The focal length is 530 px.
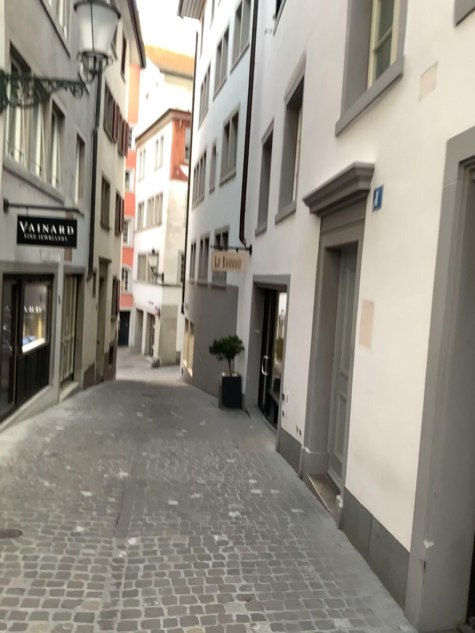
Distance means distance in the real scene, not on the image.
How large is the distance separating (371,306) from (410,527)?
1490 millimetres

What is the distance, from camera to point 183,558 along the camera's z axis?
3.40 m

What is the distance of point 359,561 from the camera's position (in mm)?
3443

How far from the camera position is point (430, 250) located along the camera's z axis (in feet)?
9.04

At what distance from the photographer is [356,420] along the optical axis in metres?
3.93

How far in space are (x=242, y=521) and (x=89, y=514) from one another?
1177mm

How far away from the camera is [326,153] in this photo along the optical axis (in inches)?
193

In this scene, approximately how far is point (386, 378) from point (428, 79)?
1755mm

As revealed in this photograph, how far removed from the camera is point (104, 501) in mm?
4352

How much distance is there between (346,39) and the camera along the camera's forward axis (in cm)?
488

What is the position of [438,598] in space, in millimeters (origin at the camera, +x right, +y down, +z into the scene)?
(1008, 1435, 2676)

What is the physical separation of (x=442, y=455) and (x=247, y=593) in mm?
1354

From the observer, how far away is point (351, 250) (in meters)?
4.41

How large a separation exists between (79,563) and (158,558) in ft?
1.60

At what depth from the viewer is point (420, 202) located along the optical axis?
115 inches

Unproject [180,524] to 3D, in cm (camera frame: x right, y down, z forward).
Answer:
(-44, 158, 398)

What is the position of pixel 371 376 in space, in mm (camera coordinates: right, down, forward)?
(907, 419, 3621)

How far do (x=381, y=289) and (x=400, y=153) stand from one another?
867 mm
